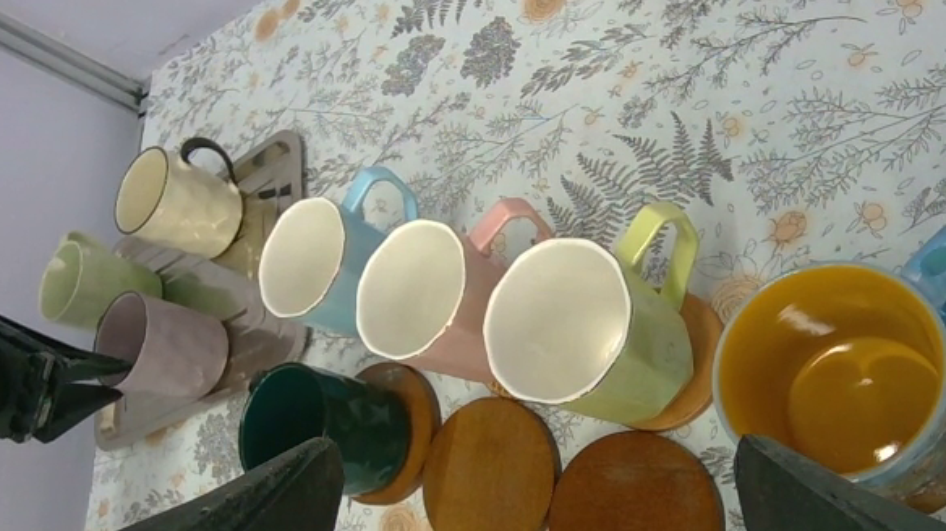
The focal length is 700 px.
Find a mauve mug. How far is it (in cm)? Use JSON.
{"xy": [154, 332], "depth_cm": 60.7}
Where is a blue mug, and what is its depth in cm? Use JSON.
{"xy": [321, 243], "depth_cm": 46.1}
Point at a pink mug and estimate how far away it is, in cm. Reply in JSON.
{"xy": [431, 274], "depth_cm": 41.3}
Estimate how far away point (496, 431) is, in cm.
47.6
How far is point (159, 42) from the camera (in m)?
0.870
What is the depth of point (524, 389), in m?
0.338
